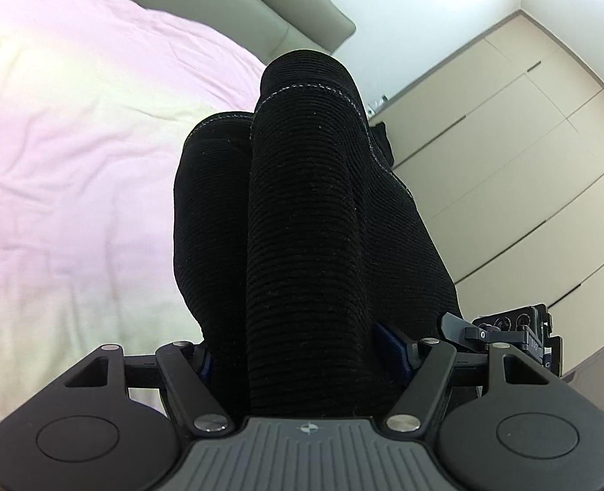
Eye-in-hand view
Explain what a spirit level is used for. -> A spirit level is used to check whether a surface is perfectly horizontal or vertical.
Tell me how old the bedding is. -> Can't tell from a photo.
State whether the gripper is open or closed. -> The gripper's jaws are apart, with black fabric bunched between them.
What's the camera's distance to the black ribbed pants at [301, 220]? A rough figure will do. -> That's 0.1 m.
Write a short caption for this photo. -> Gripper holding dark ribbed fabric beside a bed
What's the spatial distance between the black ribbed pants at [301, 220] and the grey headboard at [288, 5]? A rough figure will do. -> Estimated: 1.4 m.
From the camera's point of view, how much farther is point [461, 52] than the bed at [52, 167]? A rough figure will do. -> Around 1.5 m deeper.
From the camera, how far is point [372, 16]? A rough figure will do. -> I'd estimate 1.4 m.
